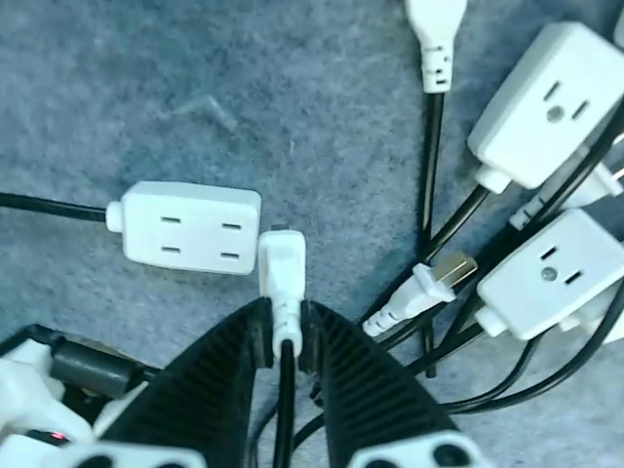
### Which one is deeper in the image, the outlet at (x=185, y=225) or the white plug at (x=284, y=261)?
(a) the white plug (b) the outlet
(b) the outlet

### Let me check the distance from the outlet at (x=185, y=225) to the white plug at (x=284, y=261).
(a) 0.03 m (b) 0.05 m (c) 0.14 m (d) 0.08 m
(b) 0.05 m

### Need depth of the spot at pixel (x=299, y=131) from the camera.
(a) 0.25 m (b) 0.11 m (c) 0.16 m (d) 0.39 m
(c) 0.16 m

### How far away does the spot at pixel (x=3, y=60) sit from the point where this was shot?
(a) 0.15 m (b) 0.52 m (c) 0.28 m (d) 0.08 m
(a) 0.15 m

### Work out which of the spot at pixel (x=305, y=331) and the spot at pixel (x=231, y=73) is closer to the camera.
(a) the spot at pixel (x=231, y=73) (b) the spot at pixel (x=305, y=331)
(b) the spot at pixel (x=305, y=331)

### How far away from the viewer does the spot at pixel (x=132, y=446) sit?
(a) 0.29 m (b) 0.15 m (c) 0.08 m (d) 0.04 m
(c) 0.08 m

### What distance is the spot at pixel (x=328, y=233) from the camera at?
(a) 0.09 m (b) 0.18 m
(b) 0.18 m

### i need the depth for the spot at pixel (x=596, y=147)
(a) 0.31 m (b) 0.15 m
(b) 0.15 m

